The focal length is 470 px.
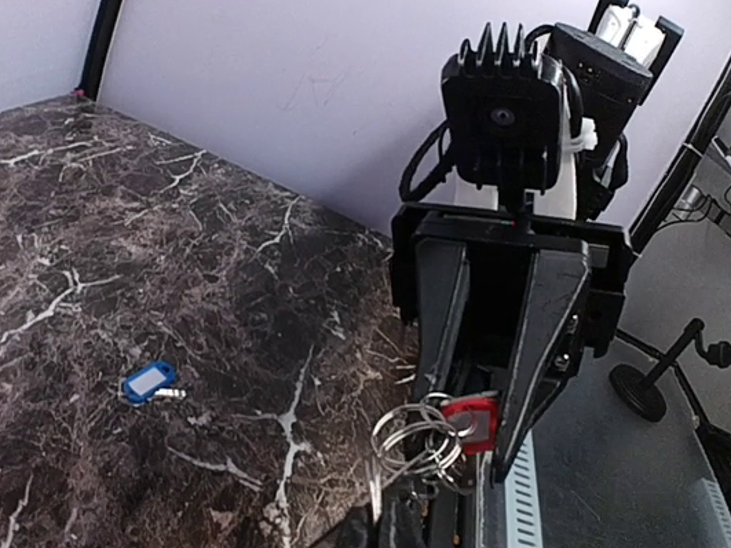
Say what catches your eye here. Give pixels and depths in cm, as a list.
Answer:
- red key (471, 420): 13.9 cm
- blue key (149, 382): 32.0 cm
- table (48, 285): 34.8 cm

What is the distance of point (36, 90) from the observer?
634 millimetres

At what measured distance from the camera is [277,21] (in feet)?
2.22

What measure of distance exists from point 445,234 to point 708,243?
0.97 metres

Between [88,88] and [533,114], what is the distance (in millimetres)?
907

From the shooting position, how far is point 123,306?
373mm

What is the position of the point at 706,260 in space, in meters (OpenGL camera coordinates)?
(0.757, 0.029, -0.858)

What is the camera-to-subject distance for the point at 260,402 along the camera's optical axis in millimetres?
359

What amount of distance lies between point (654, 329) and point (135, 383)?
1.02 m

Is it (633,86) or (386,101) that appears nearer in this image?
(633,86)

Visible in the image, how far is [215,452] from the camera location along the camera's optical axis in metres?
0.30

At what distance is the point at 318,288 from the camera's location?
527 mm

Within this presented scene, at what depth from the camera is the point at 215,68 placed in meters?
0.73

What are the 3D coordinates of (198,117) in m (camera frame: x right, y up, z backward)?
(-0.296, 0.277, -0.773)

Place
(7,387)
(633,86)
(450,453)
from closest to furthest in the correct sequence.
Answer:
(450,453)
(633,86)
(7,387)

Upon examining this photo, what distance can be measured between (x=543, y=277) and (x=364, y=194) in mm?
643

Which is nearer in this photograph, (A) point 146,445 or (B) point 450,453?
(B) point 450,453

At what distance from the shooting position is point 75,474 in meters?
0.24
